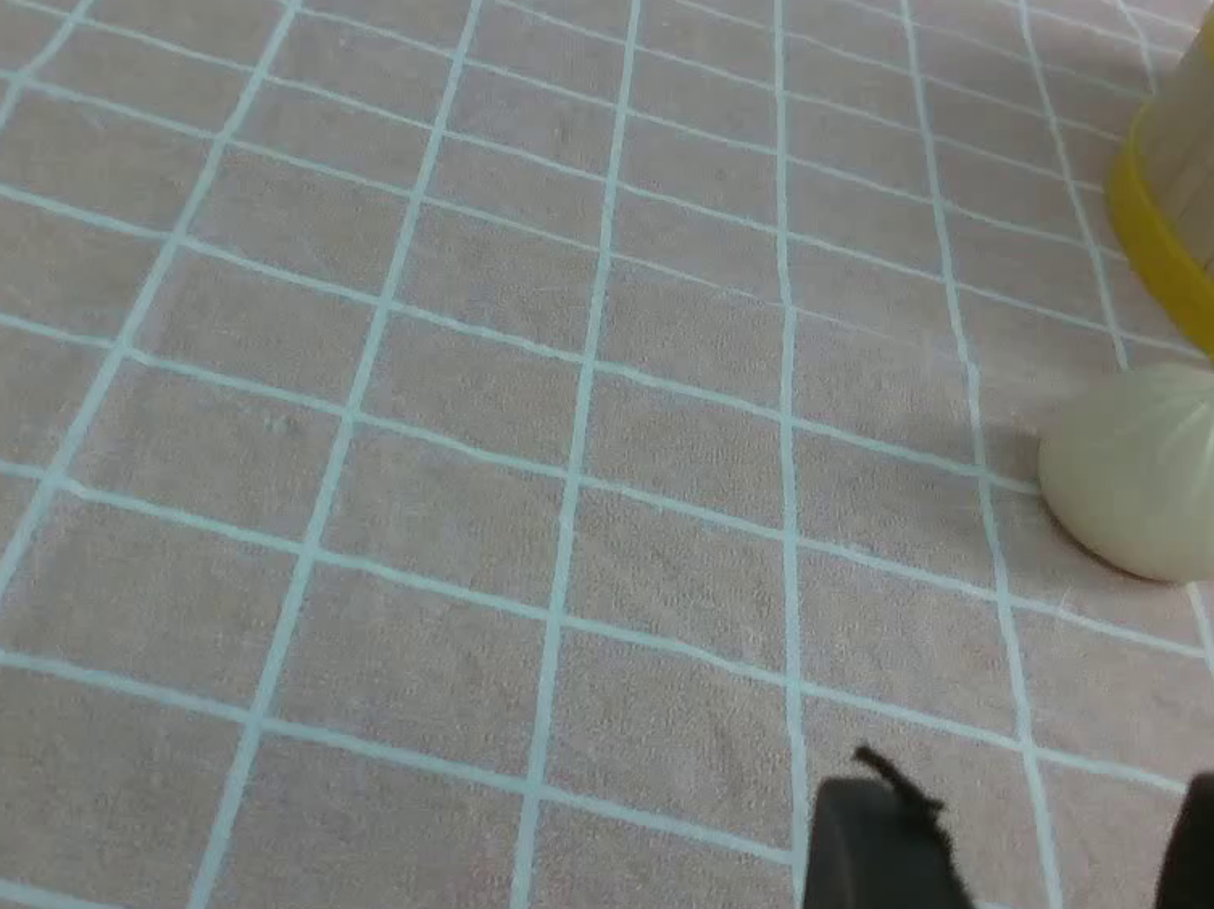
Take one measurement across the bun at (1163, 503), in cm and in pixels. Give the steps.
True span ≈ 4.9 cm
Endpoints: (1163, 363), (1163, 582)
Span in pixels = 582 − 363 = 219 px
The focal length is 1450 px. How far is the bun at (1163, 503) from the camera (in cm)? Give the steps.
Depth = focal length × true span / span in pixels = 1450 × 4.9 / 219 = 32.4 cm
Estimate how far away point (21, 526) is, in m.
0.256
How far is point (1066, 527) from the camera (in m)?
0.335
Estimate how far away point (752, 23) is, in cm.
50.3
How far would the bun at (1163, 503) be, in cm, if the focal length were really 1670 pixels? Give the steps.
Depth = focal length × true span / span in pixels = 1670 × 4.9 / 219 = 37.4 cm
